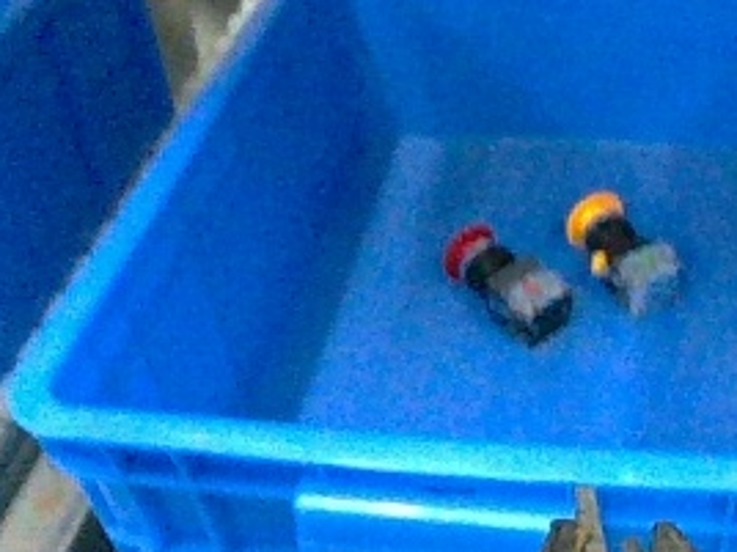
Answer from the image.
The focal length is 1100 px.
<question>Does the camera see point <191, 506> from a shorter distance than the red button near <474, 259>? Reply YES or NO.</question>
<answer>YES</answer>
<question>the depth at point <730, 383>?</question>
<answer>Approximately 577 mm</answer>
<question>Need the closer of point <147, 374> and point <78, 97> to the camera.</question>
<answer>Point <147, 374></answer>
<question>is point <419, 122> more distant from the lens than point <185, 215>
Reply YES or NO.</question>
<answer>YES</answer>
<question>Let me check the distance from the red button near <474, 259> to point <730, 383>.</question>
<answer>Approximately 165 mm</answer>
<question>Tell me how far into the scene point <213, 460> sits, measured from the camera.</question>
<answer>Approximately 394 mm</answer>
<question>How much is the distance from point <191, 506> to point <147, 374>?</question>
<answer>Approximately 87 mm</answer>
